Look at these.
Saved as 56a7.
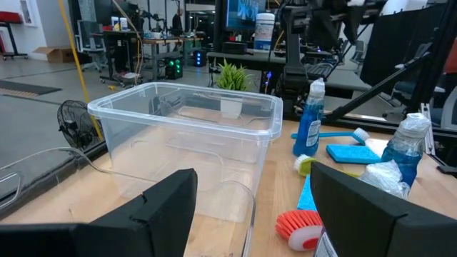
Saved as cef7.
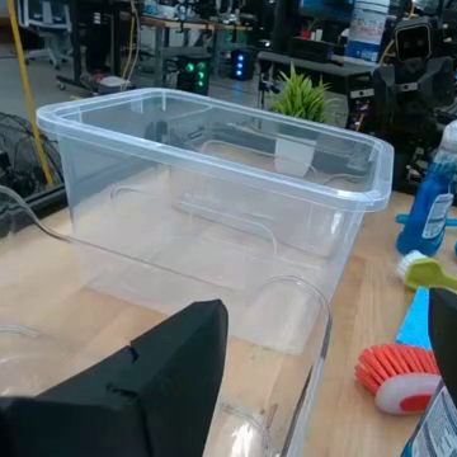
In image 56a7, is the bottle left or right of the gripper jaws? right
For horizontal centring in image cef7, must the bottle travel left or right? left
